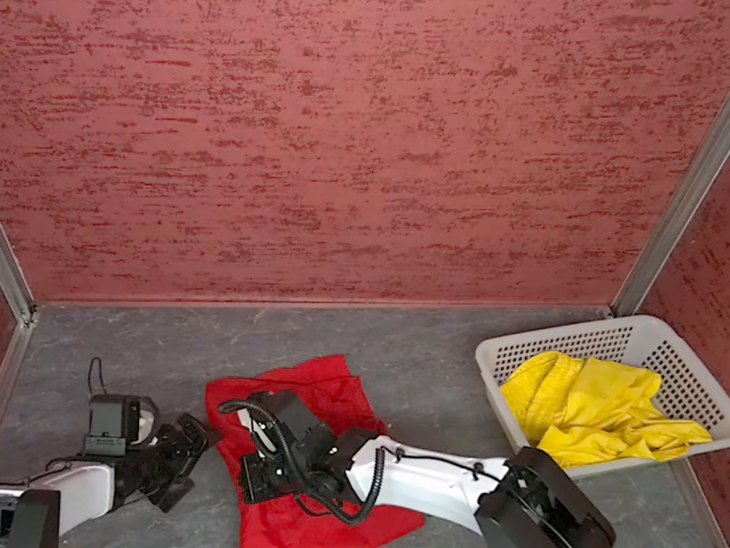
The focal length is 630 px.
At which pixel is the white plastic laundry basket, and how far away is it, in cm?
(687, 387), 103.8 cm
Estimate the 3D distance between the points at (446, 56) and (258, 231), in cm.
41.7
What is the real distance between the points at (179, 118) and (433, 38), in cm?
38.9
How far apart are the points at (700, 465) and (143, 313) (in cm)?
103.1
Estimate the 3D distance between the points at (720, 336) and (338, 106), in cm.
70.9
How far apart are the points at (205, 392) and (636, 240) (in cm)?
83.5
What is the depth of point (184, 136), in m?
0.99
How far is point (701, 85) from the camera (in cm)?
93.8
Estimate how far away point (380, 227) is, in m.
1.13
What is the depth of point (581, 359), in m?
1.09
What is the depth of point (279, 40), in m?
0.87
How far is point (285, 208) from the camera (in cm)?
109.7
